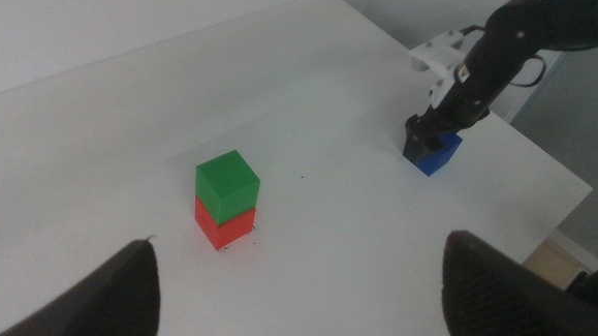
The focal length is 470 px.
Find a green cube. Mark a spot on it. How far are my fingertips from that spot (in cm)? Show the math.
Where the fingertips would meet: pixel (304, 264), depth ≈ 11.9 cm
Green cube: pixel (226, 179), depth ≈ 47.8 cm
Ahead = object depth - fingertip depth = 47.8 - 11.9 = 35.9 cm
Right of the fingertips ≈ -6.9 cm
Down from the fingertips ≈ -0.1 cm
Total distance = √(ahead² + right² + down²) = √(35.9² + (-6.9)² + (-0.1)²) = 36.6 cm
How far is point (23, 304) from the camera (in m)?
0.473
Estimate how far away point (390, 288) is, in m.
0.533
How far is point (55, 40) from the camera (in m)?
0.645
